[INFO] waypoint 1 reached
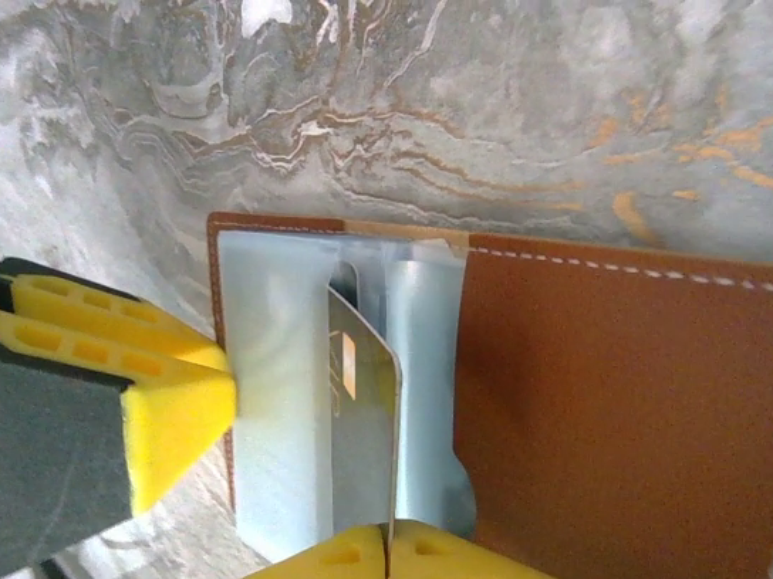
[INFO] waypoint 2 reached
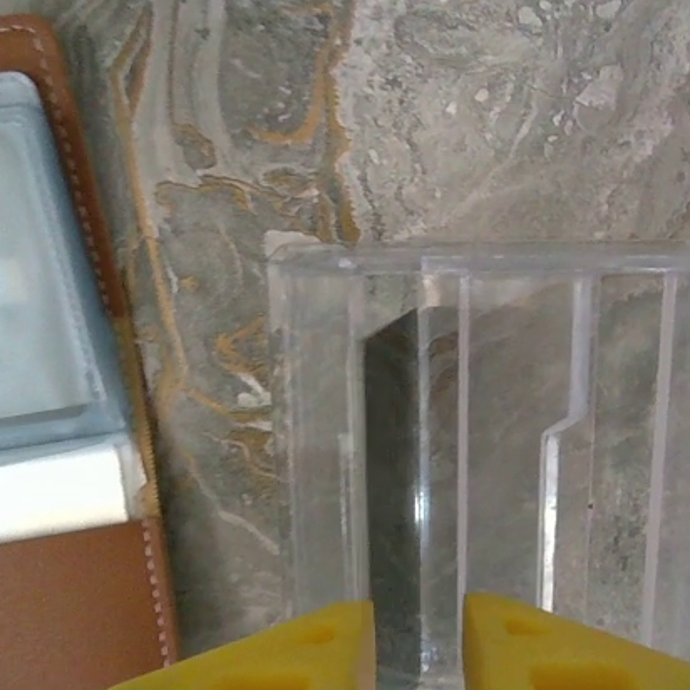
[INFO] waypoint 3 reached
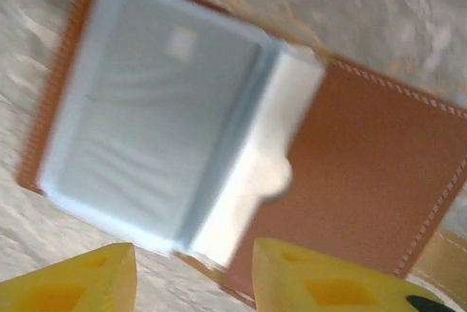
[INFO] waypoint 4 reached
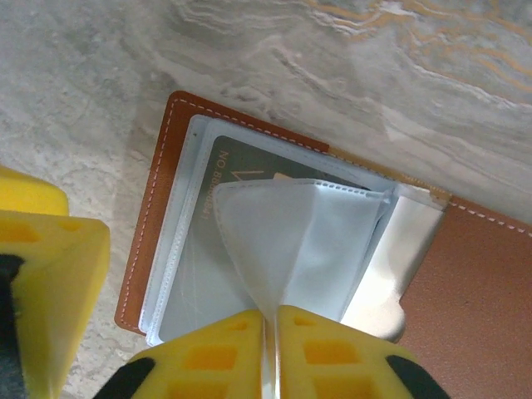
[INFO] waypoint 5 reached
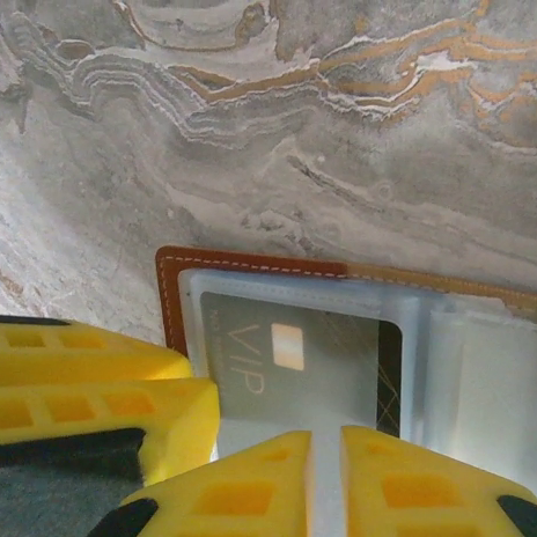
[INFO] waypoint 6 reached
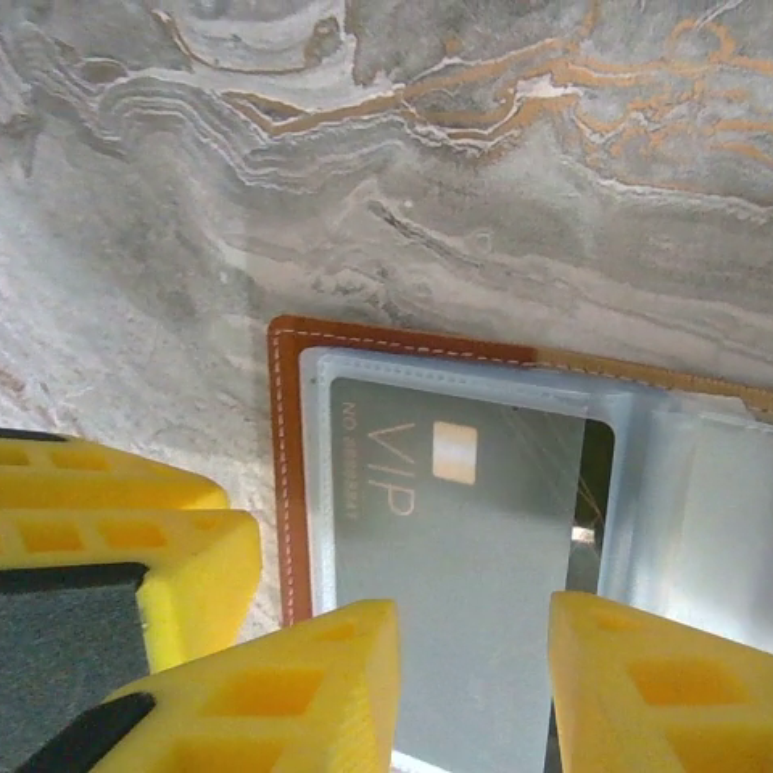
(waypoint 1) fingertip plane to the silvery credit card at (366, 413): 1.1 inches.
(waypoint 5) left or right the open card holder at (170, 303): Left.
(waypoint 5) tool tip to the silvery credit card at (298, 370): 0.8 inches.
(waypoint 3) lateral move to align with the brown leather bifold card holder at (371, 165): Right 2.5 inches.
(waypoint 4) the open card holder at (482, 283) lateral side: Right.
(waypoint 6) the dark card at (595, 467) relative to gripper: Right 0.8 inches / up 0.5 inches / forward 0.8 inches.
